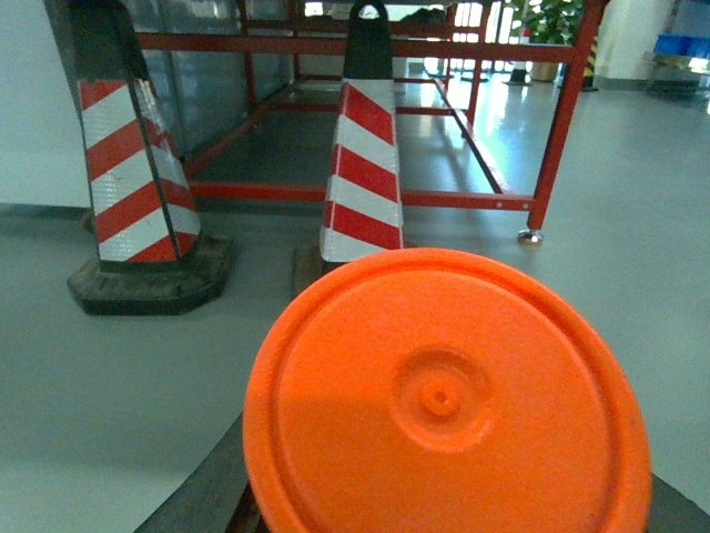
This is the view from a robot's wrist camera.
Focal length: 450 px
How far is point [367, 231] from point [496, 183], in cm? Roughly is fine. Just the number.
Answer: 66
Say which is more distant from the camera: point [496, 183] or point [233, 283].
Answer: point [496, 183]
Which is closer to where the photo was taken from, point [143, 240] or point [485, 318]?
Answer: point [485, 318]
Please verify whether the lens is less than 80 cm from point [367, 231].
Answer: Nope.
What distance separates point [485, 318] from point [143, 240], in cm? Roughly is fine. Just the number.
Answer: 112
